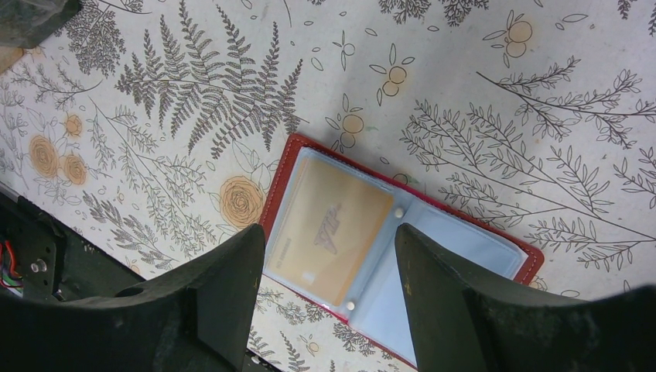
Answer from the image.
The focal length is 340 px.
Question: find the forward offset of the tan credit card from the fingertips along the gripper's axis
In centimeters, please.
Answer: 3.9

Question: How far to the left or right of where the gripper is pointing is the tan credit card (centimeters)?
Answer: right: 0.5

